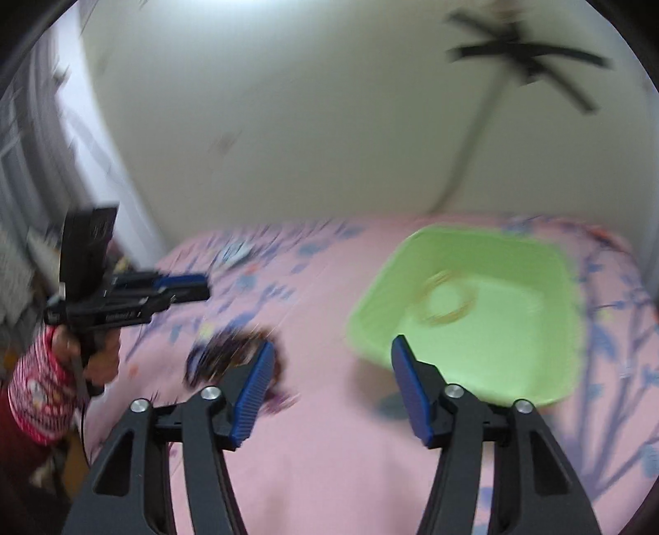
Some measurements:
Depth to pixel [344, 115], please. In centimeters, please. The camera is 30.1 cm from pixel [344, 115].
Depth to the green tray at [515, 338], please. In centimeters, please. The camera is 17.1 cm from the green tray at [515, 338].
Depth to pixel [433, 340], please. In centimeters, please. The camera is 20.5 cm from pixel [433, 340].
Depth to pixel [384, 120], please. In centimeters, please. The camera is 28.5 cm from pixel [384, 120].
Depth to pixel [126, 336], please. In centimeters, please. The camera is 41.1 cm from pixel [126, 336].
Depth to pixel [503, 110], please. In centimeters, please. The camera is 20.1 cm from pixel [503, 110].
